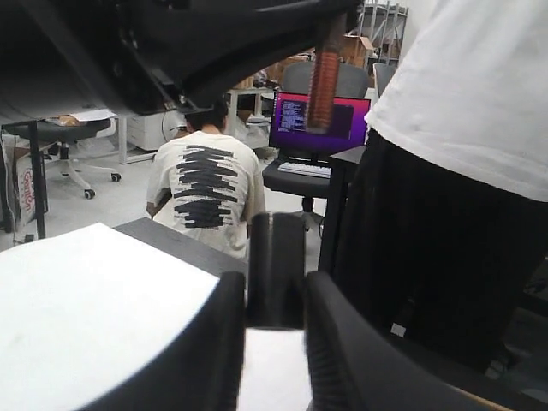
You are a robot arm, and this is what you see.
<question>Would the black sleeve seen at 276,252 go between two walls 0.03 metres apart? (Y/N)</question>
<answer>Y</answer>
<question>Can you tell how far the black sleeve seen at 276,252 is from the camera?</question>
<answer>11.7 centimetres</answer>
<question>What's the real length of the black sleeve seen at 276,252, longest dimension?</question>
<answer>3.2 centimetres</answer>
